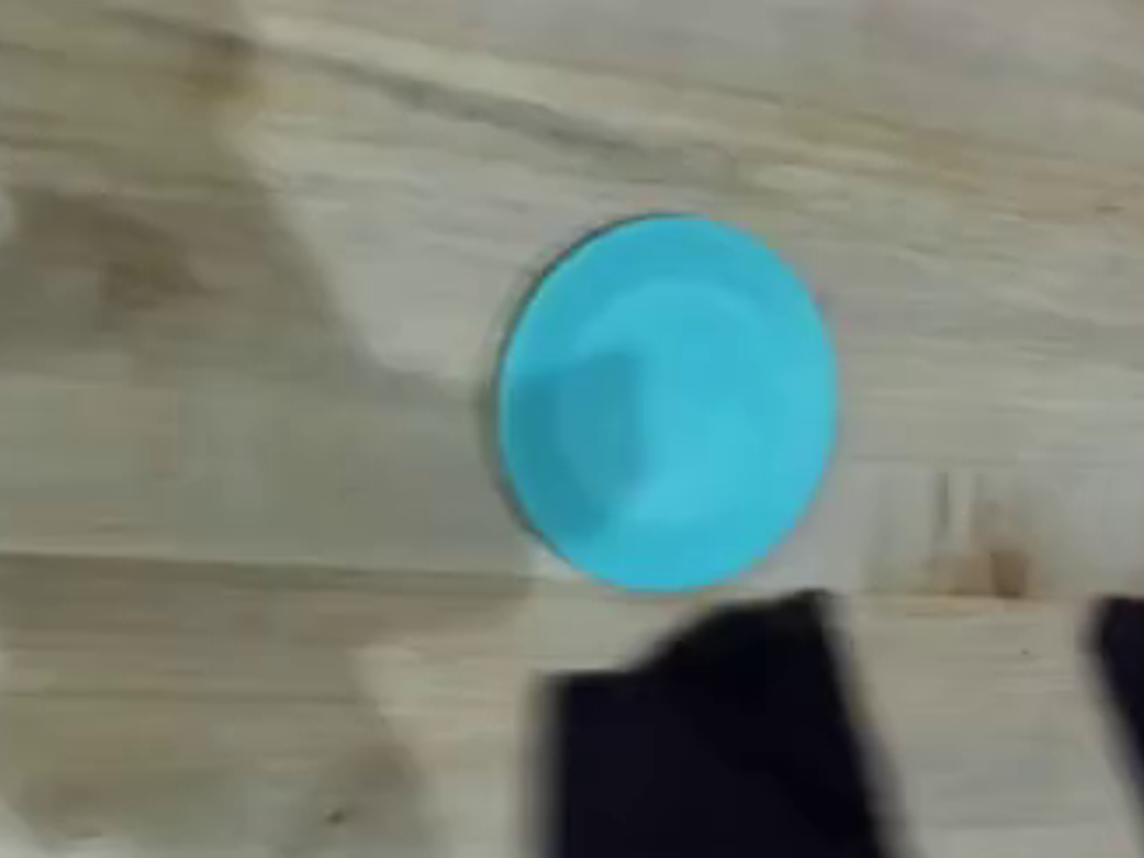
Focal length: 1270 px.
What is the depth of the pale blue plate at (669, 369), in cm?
38.9
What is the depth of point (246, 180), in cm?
33.2
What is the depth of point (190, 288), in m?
0.331
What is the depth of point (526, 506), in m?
0.379
